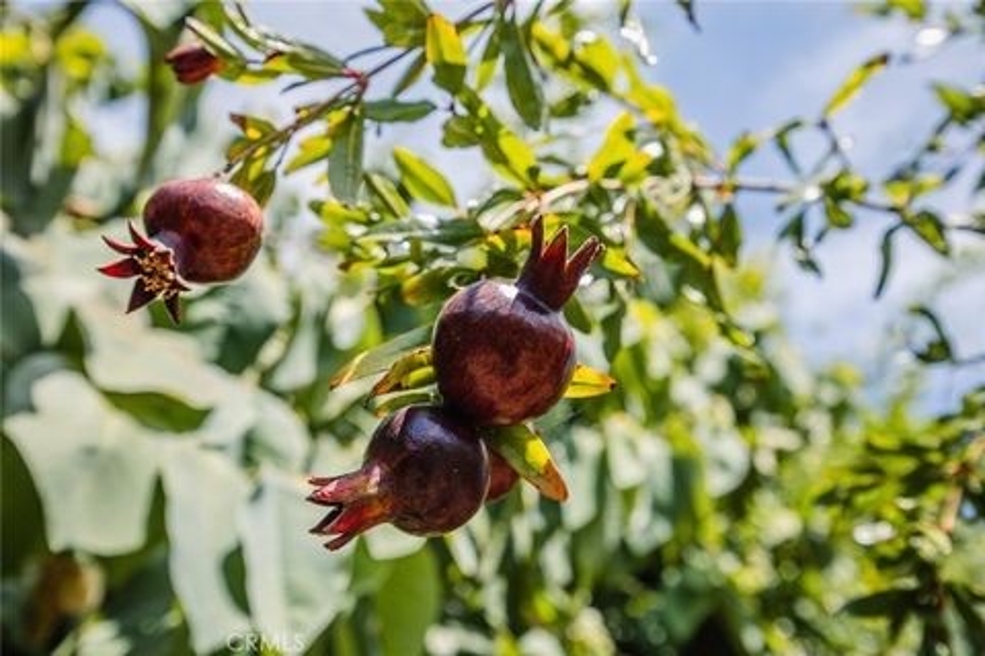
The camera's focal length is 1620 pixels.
Input: I'd like the distance from the camera to the pointed sepal located at (555, 265). (in cm) A rough figure will do. Reply in plain English.
Output: Looks like 50 cm.
Input: At what distance from the camera does the small pomegranate located at (511, 337) appear? (in cm) A rough figure will do. Reply in plain English.
Output: It's 49 cm away.
Input: closer one? the narrow leaf located at (522, 78) / the pomegranate crown located at (146, 271)
Reply in plain English.
Output: The pomegranate crown sits closer.
Input: Distance of the green leaf located at (87, 466) from the lens? (in cm) A rough figure will do. Reply in plain English.
Output: Depth: 110 cm.
Input: Please report the distance between the lens and the point at (193, 335). (in cm) A rough figure will do. Reply in plain English.
Output: Approximately 129 cm.
Input: Find the distance between the point at (395, 372) and the camera. (in cm) A rough figure will do. Reply in plain English.
Output: It's 52 cm away.
Input: For my depth test, please say which of the point at (649, 101) and the point at (608, 181) is the farther object. Reply in plain English.
Output: It's the point at (649, 101).
